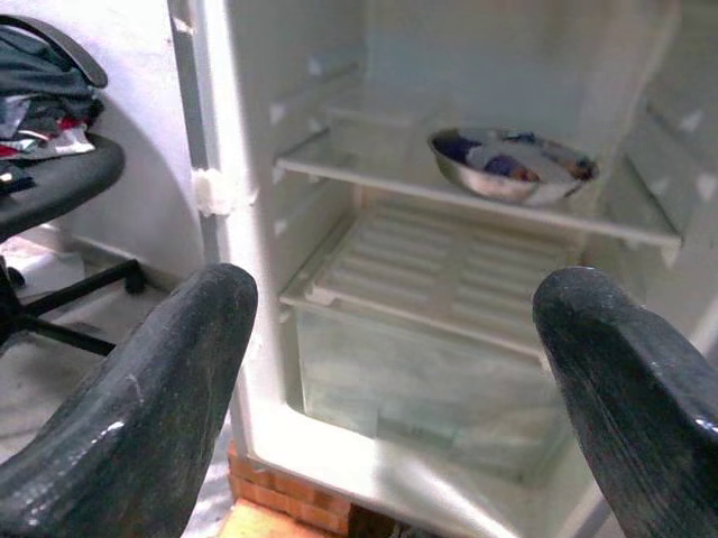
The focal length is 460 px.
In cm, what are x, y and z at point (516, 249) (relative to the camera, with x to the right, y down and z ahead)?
(22.0, -2.2, 63.3)

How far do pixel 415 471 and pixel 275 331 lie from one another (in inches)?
10.68

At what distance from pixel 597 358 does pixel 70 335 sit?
1.128 meters

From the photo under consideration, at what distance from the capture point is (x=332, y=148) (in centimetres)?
50.5

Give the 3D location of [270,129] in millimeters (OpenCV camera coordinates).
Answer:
(-84, -130, 434)

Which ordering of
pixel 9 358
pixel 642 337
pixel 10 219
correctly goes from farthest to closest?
pixel 9 358 > pixel 10 219 > pixel 642 337

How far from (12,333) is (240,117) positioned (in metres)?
0.933

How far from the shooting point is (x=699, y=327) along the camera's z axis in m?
0.333

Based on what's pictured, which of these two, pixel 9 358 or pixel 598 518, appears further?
pixel 9 358

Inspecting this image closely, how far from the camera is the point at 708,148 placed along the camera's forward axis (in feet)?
1.227

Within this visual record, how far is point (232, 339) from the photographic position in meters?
0.089

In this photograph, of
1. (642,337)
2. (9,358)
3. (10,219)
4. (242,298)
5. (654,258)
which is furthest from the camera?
(9,358)

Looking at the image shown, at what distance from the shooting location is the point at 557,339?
0.091 m

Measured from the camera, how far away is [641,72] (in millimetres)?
529

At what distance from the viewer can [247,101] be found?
1.263 ft

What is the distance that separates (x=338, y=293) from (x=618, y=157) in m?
0.394

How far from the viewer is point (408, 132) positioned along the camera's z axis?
1.501 ft

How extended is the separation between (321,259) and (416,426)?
258 mm

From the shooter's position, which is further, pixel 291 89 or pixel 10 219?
pixel 10 219

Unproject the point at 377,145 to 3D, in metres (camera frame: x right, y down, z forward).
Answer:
(0.019, -0.126, 0.476)

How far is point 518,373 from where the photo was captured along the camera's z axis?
1.615 ft

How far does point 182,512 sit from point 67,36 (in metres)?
1.111

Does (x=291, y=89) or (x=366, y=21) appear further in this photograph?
(x=366, y=21)
